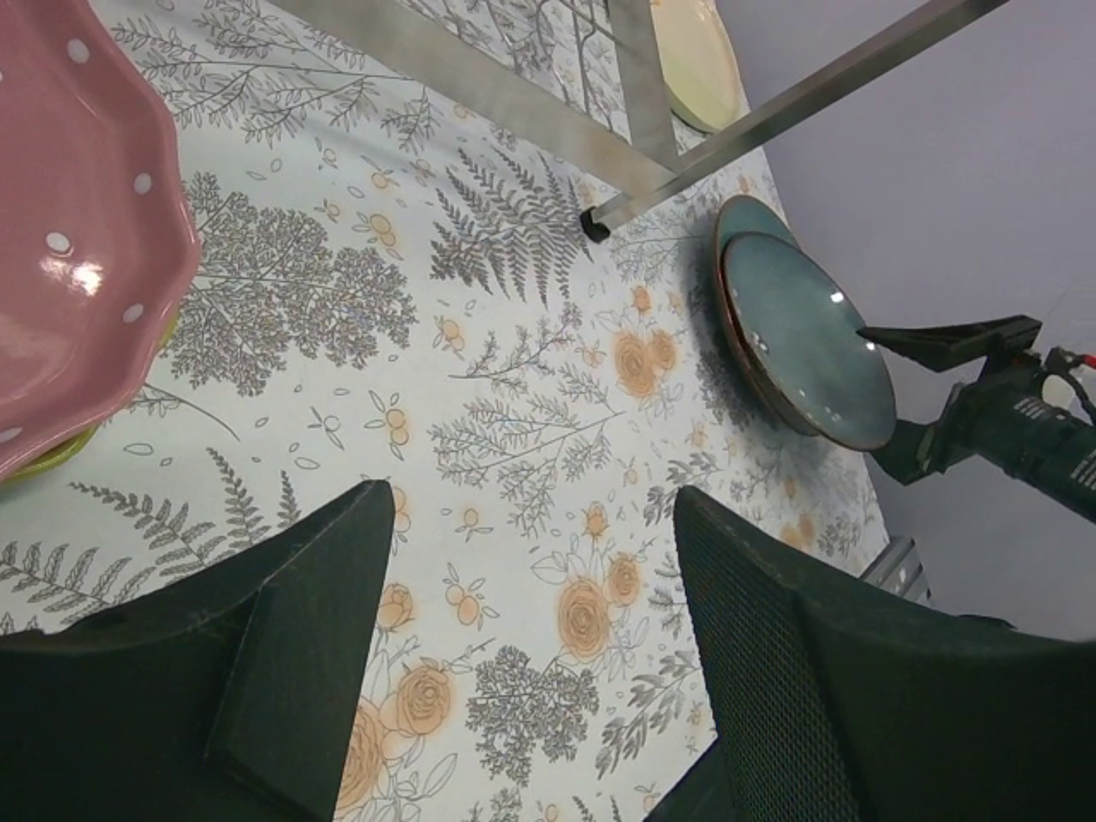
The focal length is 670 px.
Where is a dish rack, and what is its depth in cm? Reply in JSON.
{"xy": [634, 153], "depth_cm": 35.9}
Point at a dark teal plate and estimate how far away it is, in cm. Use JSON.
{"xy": [797, 321], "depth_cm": 62.6}
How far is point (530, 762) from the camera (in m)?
0.30
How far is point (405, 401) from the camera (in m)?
0.30
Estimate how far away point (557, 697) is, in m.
0.33
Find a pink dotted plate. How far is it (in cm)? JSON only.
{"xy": [96, 230], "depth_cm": 20.3}
